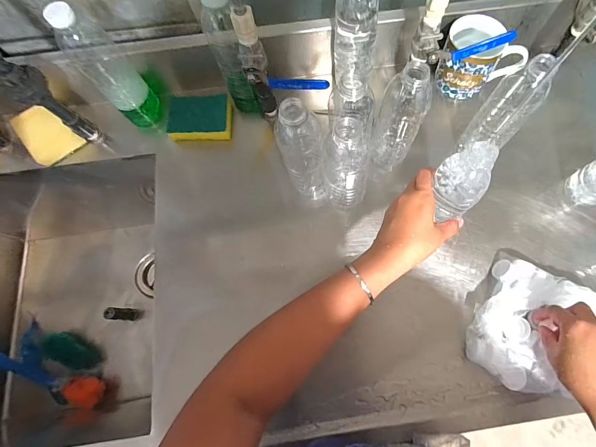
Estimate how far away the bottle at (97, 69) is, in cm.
50.3
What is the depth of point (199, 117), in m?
0.561
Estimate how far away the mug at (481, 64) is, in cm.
56.5
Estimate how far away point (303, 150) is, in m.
0.436
